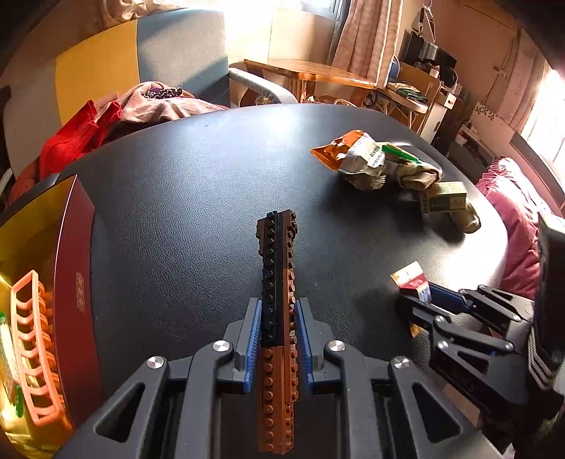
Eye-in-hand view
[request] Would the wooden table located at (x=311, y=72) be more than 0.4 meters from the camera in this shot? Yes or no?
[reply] Yes.
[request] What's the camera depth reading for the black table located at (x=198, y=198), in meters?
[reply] 0.221 meters.
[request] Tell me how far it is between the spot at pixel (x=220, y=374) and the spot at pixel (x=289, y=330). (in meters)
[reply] 0.051 meters.
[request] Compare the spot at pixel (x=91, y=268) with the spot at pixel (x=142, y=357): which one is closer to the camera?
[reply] The spot at pixel (x=142, y=357).
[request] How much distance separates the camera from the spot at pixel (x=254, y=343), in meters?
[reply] 0.085 meters.
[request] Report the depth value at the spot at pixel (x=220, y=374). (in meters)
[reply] 0.068 meters.
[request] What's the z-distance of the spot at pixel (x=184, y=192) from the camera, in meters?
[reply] 0.225 meters.
